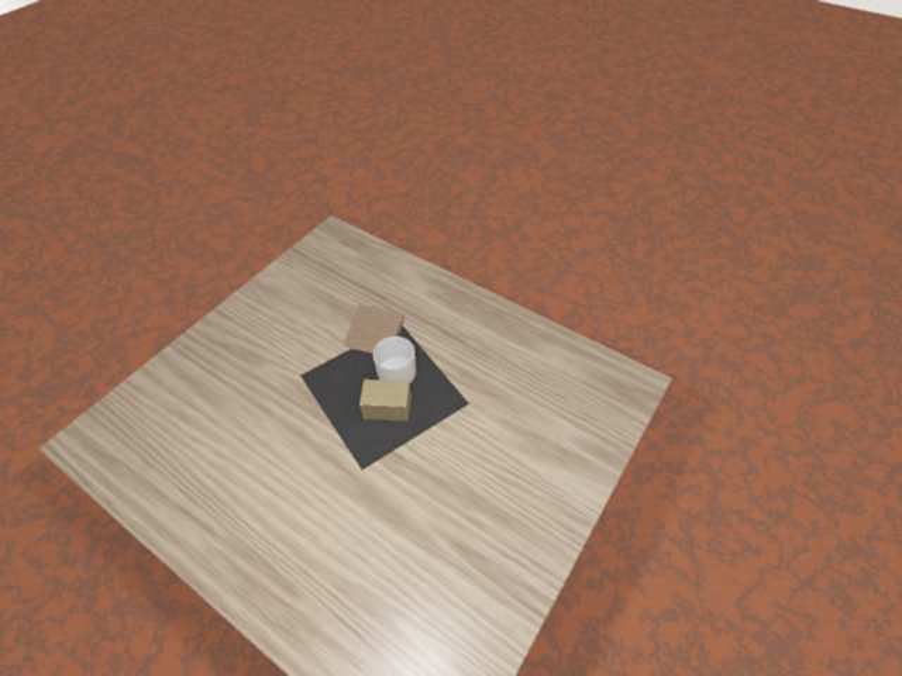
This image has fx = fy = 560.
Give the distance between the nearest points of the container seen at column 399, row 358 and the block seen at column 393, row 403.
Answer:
~18 millimeters.
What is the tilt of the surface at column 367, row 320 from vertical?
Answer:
~74 degrees.
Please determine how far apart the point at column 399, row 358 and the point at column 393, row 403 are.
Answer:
~156 millimeters.
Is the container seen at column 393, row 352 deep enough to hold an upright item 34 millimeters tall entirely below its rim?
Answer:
Yes.
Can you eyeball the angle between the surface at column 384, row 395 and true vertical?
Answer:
~90 degrees.
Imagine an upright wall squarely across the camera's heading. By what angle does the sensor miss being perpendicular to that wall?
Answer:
~38 degrees.
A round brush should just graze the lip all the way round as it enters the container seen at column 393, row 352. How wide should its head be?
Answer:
~81 millimeters.
